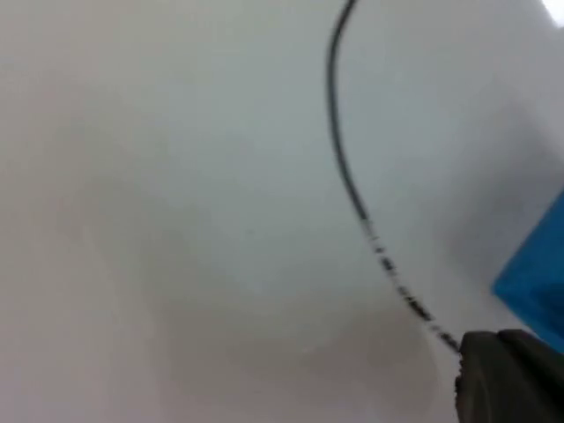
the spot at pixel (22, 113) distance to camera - 14.5 cm
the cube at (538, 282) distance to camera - 13.9 cm
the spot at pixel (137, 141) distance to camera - 15.0 cm
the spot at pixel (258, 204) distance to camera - 15.3 cm
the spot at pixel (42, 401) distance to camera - 13.3 cm
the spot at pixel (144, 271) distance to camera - 14.3 cm
